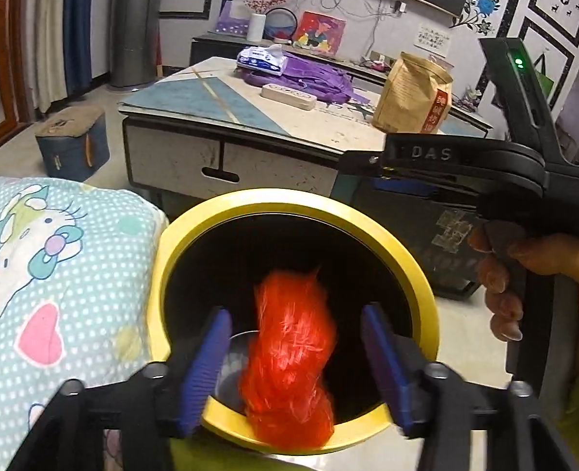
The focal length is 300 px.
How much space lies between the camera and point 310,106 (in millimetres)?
789

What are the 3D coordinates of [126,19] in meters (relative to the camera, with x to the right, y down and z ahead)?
(-1.136, -1.506, 1.437)

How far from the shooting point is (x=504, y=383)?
28.85 inches

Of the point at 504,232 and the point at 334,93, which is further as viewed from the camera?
the point at 334,93

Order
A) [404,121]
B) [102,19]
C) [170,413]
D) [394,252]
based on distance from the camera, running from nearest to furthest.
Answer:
[170,413] < [394,252] < [404,121] < [102,19]

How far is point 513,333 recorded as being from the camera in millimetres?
122

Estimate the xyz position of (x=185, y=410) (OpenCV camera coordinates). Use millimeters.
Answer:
(-27, 45, 65)

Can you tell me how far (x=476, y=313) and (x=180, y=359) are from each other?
45.62 inches

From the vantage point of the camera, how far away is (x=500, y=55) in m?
0.11

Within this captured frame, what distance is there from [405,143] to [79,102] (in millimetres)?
2292

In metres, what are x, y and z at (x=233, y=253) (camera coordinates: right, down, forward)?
(-0.066, 0.021, 0.346)

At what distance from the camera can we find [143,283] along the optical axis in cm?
17.9

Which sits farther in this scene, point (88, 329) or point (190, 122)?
point (190, 122)

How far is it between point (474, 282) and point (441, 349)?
29.4 cm

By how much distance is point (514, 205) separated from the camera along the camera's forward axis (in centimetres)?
11.0

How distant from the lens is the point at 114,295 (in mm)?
151

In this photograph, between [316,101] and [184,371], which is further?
[316,101]

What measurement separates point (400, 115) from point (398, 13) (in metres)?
1.45

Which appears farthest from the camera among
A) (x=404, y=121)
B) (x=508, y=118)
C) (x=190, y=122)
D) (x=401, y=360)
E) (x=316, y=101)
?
(x=316, y=101)

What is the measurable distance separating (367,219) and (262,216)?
0.395 ft

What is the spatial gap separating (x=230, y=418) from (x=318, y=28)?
215.9 cm

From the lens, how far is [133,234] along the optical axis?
190 mm

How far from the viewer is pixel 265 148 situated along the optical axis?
68.0 centimetres
